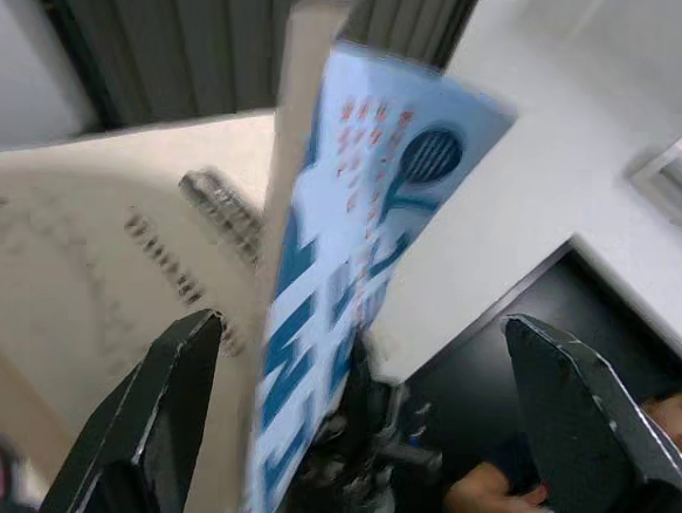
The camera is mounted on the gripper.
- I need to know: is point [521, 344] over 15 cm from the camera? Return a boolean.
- False
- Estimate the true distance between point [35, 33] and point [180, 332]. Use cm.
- 97.9 cm or so.
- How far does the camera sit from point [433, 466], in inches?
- Point [433, 466] sits about 9.3 in away.
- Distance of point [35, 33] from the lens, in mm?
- It's 827 mm away.
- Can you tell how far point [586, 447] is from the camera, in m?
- I'd estimate 0.077 m.
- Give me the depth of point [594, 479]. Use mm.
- Estimated at 74 mm.
